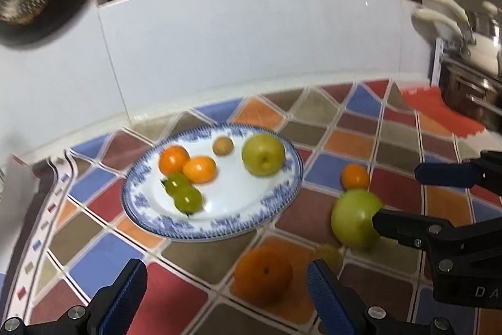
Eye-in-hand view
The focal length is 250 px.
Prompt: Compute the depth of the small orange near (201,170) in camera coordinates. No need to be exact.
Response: 0.28 metres

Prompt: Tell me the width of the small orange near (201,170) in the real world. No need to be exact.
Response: 0.04 metres

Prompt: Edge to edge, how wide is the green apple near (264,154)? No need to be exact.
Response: 0.05 metres

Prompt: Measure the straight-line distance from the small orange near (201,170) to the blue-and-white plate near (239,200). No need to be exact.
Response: 0.06 metres

